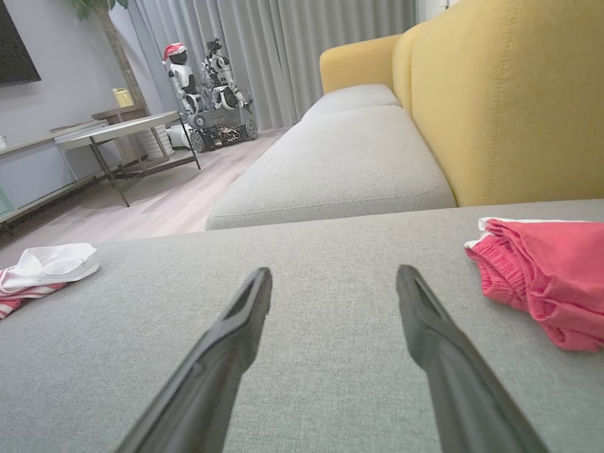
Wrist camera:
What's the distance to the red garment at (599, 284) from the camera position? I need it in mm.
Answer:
Looks like 194 millimeters.
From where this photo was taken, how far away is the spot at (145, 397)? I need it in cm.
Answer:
24.9 centimeters.
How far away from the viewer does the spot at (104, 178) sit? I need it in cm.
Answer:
Close to 295.0 centimeters.
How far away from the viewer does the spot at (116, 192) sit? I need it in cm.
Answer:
I'd say 254.5 centimeters.
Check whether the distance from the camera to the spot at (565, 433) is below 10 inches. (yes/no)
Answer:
Yes
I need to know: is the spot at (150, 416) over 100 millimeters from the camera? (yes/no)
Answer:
No
